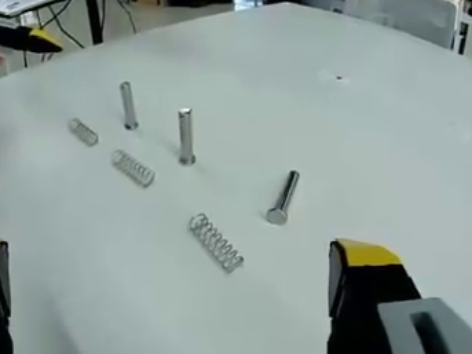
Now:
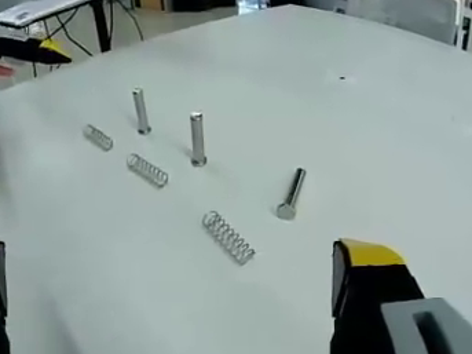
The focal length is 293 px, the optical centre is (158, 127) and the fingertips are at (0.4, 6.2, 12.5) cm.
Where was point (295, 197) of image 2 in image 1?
[287, 200]
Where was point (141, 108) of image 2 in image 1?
[128, 102]
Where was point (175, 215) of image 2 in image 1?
[161, 216]
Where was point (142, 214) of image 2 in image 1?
[125, 214]
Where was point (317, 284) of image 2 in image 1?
[311, 288]
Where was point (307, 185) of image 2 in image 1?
[299, 188]
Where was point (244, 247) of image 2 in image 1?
[232, 254]
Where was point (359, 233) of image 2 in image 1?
[355, 234]
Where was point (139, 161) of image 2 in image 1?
[124, 158]
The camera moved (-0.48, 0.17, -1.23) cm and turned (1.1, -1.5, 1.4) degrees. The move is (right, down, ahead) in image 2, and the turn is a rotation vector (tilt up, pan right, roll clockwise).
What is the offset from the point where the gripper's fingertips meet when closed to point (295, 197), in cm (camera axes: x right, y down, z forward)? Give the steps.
Same point in image 1: (287, 200)
Lens distortion: too large to triangulate
Depth by eye: about 24.9 cm
Right of the camera: about 12.9 cm
Down from the camera: about 6.6 cm
Offset = (right, down, depth) - fingertips = (12.9, 6.6, 24.9) - (0.4, 6.2, 12.5) = (12.5, 0.4, 12.4) cm
Between the fingers? no
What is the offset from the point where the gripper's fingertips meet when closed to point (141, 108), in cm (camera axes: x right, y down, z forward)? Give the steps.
Same point in image 1: (128, 102)
Lens distortion: small
Corrected for the turn = (128, 102) rotated by (-1.1, 1.5, -1.4) degrees = (135, 108)
Disparity in x = 135 - 141 = -6 px, too small to triangulate
Depth by eye: about 37.9 cm
Right of the camera = (x - centre x) * depth / focal length = (141 - 158) * 37.9 / 293 = -2.2 cm
Down from the camera = (y - centre y) * depth / focal length = (108 - 127) * 37.9 / 293 = -2.5 cm
Offset = (right, down, depth) - fingertips = (-2.2, -2.5, 37.9) - (0.4, 6.2, 12.5) = (-2.6, -8.7, 25.4) cm
Between the fingers? no
